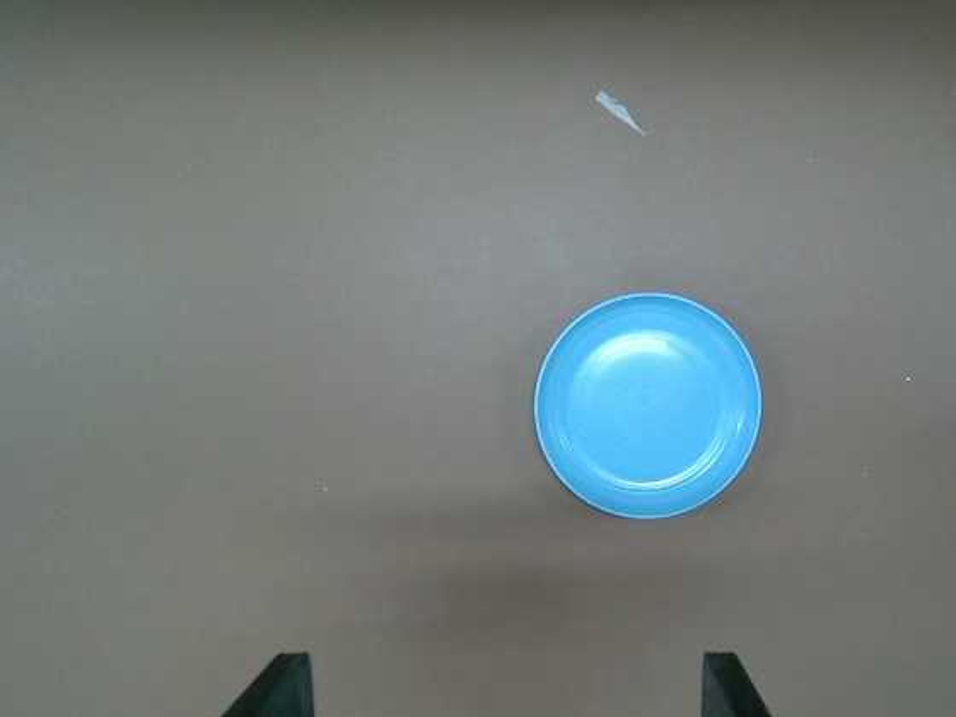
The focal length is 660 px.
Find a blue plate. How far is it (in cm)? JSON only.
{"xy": [646, 393], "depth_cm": 59.0}
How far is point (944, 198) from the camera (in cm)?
58.1
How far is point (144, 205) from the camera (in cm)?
58.3
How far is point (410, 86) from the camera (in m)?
0.573
